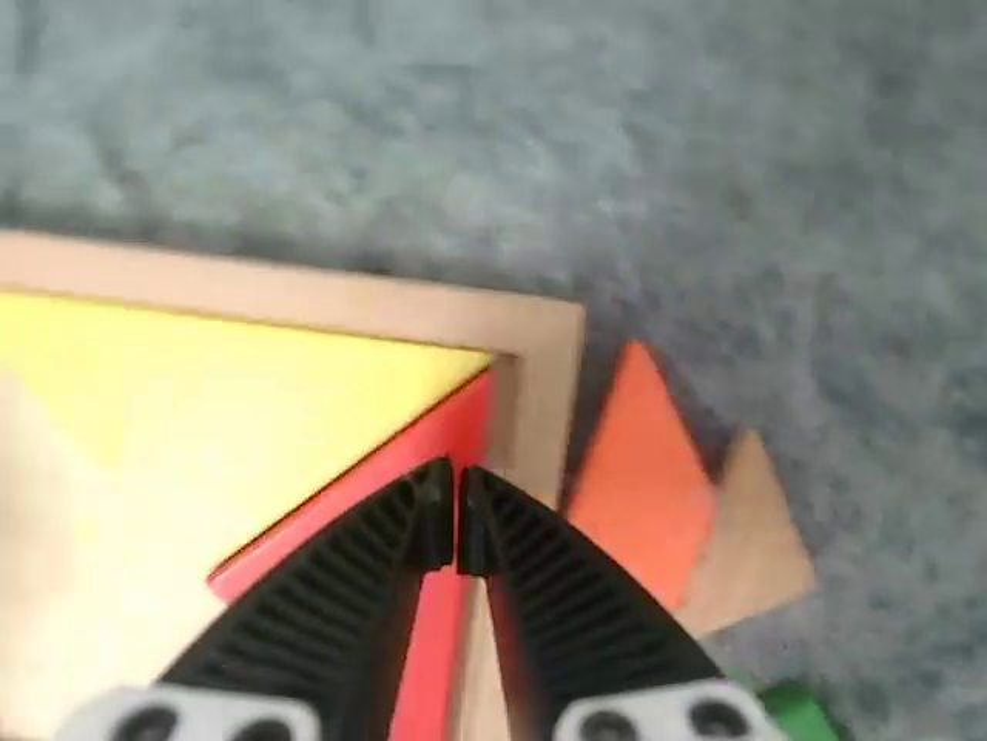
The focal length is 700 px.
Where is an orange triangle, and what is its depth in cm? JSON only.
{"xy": [642, 497], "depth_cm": 12.9}
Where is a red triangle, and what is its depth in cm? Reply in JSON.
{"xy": [451, 431], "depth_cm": 12.9}
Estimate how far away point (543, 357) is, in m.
0.123
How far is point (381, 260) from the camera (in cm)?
12.8
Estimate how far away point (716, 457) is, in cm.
13.5
